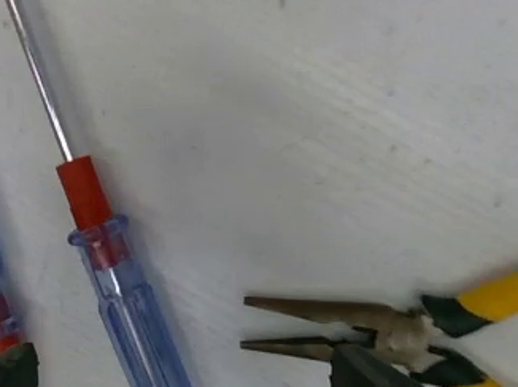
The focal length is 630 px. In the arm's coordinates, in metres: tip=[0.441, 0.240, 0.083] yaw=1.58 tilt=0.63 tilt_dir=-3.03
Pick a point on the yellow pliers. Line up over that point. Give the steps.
Yellow pliers: pixel (398, 337)
Spot straight below the gripper: (200, 270)
Offset right in the picture: about 0.075 m
Offset up in the picture: about -0.023 m
Picture right, in the arm's axes = (cos(yaw), sin(yaw)) = (cos(1.58), sin(1.58)) = (-0.009, 1.000)
Picture up, in the arm's axes = (-sin(yaw), cos(yaw)) = (-1.000, -0.009)
Move = offset right * picture right + offset up * picture up = 0.075 * (-0.009, 1.000) + (-0.023) * (-1.000, -0.009) = (0.022, 0.075) m
Goal = tip + move = (0.441, 0.240) + (0.022, 0.075) = (0.463, 0.315) m
Length of the move = sqrt(0.022^2 + 0.075^2) = 0.078 m
Lined up already (within 0.02 m)? 0.078 >= 0.02, so no
